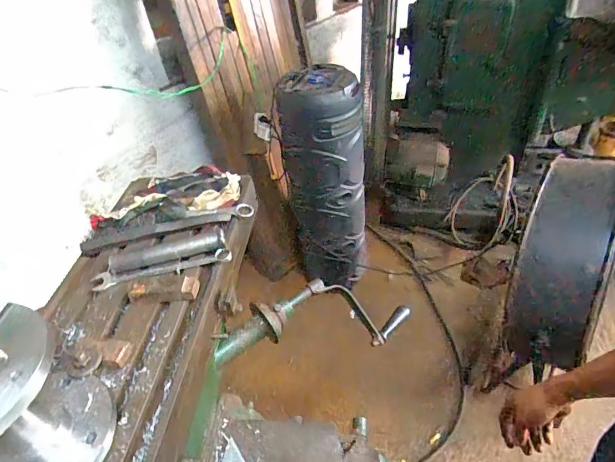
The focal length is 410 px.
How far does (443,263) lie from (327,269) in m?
0.58

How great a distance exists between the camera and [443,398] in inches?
55.61

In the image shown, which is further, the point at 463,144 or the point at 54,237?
the point at 463,144

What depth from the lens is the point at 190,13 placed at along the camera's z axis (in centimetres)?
129.9

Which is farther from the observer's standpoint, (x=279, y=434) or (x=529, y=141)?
(x=529, y=141)

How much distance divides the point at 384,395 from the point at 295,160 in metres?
0.88

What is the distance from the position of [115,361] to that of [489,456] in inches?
48.31

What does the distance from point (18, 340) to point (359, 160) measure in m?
1.15

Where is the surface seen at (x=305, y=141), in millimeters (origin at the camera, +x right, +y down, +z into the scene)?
(-6, -293, 1350)

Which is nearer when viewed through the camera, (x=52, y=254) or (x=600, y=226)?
(x=600, y=226)

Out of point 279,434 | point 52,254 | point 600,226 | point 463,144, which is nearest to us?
point 279,434

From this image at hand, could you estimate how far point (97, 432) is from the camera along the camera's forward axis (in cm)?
48.1

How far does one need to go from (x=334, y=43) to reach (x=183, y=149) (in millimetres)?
1031

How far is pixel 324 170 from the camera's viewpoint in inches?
56.23

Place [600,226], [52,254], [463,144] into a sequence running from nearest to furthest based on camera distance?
[600,226] → [52,254] → [463,144]

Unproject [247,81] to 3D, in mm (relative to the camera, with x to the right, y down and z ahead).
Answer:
(-211, -523, 1451)

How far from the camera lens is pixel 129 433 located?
49.0cm

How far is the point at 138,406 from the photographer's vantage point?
20.22 inches

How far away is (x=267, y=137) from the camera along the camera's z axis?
157.3 centimetres

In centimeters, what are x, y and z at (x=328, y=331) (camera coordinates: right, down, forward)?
(8.5, 39.9, 164.7)

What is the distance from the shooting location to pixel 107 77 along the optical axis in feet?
4.65

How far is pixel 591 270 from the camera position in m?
1.13

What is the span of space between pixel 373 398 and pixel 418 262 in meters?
0.71
